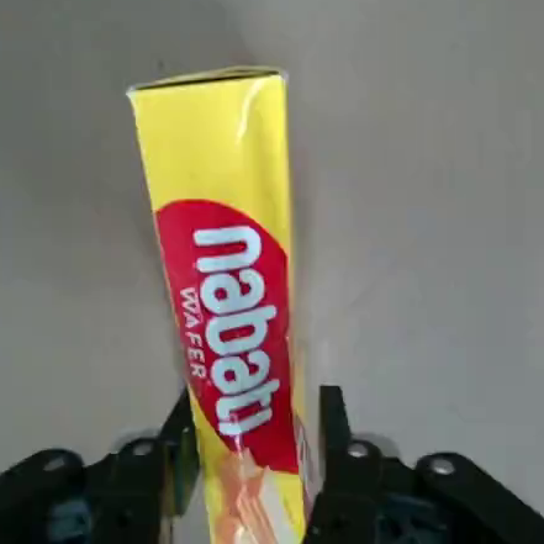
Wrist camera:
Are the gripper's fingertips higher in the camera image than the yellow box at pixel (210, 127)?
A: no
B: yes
A
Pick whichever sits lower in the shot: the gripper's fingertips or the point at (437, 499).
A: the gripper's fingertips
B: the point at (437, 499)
B
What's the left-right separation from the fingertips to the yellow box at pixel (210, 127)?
0.009 m left
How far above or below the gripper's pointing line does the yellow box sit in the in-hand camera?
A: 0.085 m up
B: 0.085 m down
A
